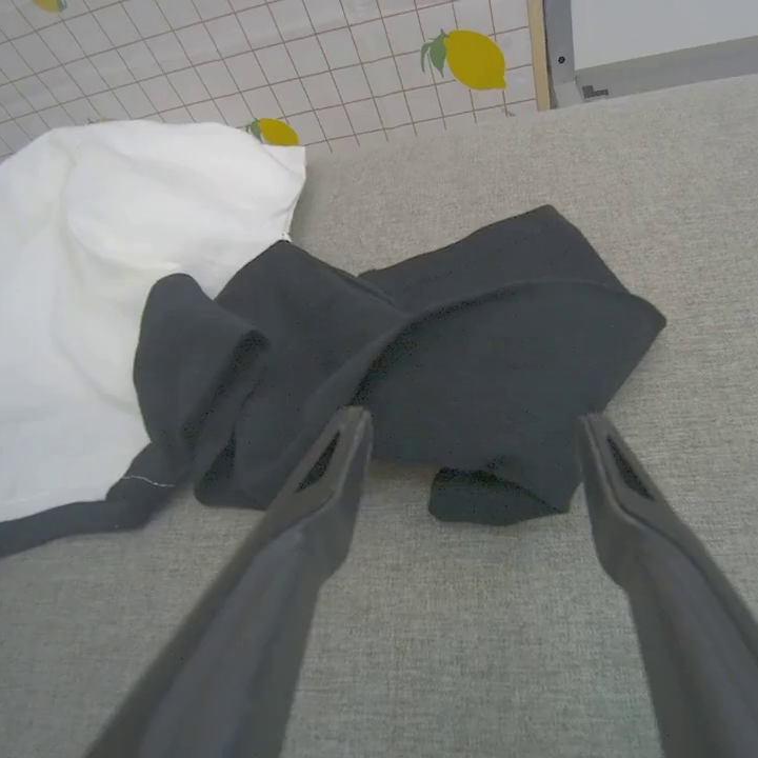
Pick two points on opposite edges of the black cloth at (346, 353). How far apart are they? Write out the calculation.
True span ≈ 18.1 cm
Opposite edges: (140, 339), (629, 373)
Apparent span = √((629 − 140)² + (373 − 339)²) = 490 px
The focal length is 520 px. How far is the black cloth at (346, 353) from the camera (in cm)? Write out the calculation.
Distance = focal length × true span / apparent span = 520 × 18.1 / 490 = 19.2 cm
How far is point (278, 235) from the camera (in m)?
0.260
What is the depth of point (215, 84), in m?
0.778
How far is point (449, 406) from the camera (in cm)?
16.3
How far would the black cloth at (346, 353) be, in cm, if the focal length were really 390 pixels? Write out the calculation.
Distance = focal length × true span / apparent span = 390 × 18.1 / 490 = 14.4 cm
